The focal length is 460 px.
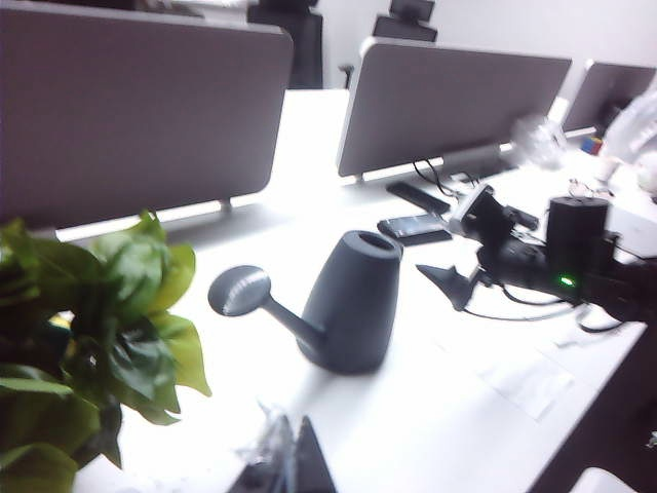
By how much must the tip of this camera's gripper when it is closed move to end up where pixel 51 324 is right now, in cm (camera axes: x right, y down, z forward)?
(-16.9, 1.0, 19.8)

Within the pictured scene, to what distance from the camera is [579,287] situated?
50.3 centimetres

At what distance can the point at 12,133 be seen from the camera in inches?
23.11

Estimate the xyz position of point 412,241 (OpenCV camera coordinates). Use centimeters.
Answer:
(15.6, -1.2, 97.1)

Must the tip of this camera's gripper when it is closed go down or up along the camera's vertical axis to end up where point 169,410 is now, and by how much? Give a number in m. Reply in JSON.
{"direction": "down", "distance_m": 0.066}

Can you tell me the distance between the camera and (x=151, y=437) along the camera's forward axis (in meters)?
0.492

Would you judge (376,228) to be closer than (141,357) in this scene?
No

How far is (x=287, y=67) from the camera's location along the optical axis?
2.747ft

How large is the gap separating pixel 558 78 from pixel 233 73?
1.393 metres

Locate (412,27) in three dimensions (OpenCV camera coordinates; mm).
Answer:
(438, -1290, 2739)

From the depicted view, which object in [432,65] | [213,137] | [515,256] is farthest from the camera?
[432,65]

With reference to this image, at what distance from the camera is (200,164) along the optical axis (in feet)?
2.690

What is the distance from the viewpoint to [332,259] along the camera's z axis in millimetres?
602

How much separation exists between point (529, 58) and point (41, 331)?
1.556m

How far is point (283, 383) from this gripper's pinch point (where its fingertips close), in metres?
0.516

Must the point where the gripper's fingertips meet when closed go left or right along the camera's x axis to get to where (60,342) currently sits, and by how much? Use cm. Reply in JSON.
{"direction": "left", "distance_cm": 15.9}

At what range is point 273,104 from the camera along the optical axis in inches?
33.85

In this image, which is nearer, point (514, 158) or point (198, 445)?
point (198, 445)

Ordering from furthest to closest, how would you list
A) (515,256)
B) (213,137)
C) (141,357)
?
1. (213,137)
2. (515,256)
3. (141,357)

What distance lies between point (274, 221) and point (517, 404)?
54.9 centimetres

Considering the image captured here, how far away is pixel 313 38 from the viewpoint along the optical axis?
2433mm

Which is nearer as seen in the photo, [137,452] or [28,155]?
[137,452]

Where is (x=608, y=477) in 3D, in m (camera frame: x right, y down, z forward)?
(0.334, 0.283, 0.575)

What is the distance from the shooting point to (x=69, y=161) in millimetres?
657

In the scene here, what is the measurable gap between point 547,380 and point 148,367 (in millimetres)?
603

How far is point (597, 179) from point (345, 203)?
1110 mm

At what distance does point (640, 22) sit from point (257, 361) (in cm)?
274.0
